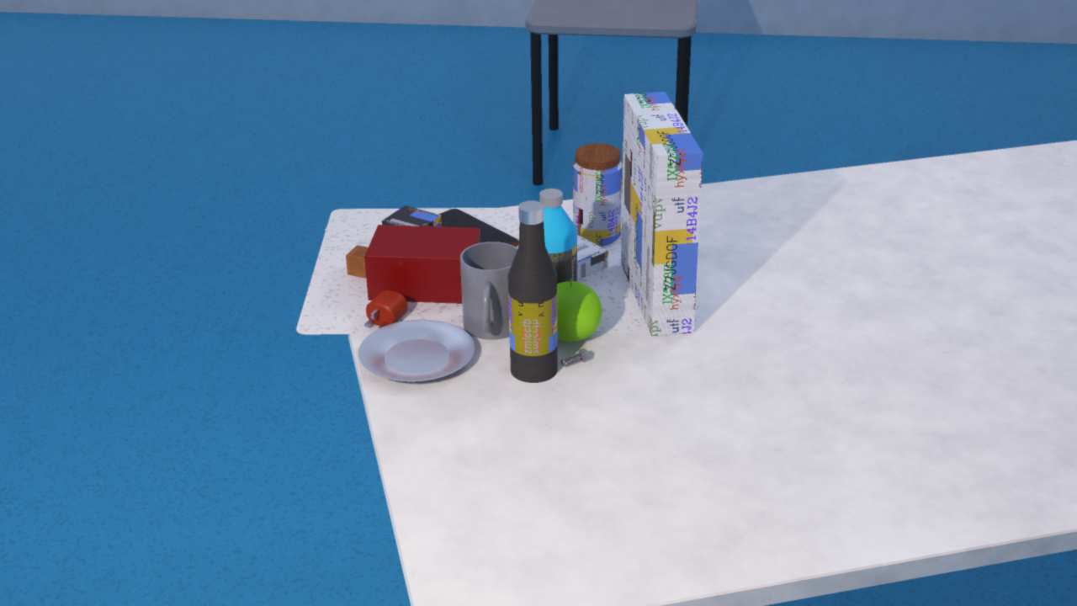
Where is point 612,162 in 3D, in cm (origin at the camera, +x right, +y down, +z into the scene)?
(10.5, -20.1, 199.8)

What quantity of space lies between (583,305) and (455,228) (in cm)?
26.8

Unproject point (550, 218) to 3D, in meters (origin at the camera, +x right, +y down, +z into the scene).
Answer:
(0.016, -0.110, 1.817)

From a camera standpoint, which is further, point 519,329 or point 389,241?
point 389,241

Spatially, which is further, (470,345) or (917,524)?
(470,345)

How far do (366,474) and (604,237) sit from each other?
2.932 ft

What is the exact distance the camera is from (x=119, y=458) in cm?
276.3

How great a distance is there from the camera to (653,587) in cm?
142.2

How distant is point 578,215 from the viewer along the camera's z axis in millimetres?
2046

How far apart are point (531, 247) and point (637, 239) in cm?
25.3

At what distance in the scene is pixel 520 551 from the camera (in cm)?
147.3

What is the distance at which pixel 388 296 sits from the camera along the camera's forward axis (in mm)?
1869

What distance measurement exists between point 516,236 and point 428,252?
0.224 meters

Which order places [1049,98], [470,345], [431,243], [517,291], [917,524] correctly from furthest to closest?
[1049,98]
[431,243]
[470,345]
[517,291]
[917,524]

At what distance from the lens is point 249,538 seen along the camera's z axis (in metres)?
2.546

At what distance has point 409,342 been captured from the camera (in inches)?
71.94

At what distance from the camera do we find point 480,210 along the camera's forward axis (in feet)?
7.114

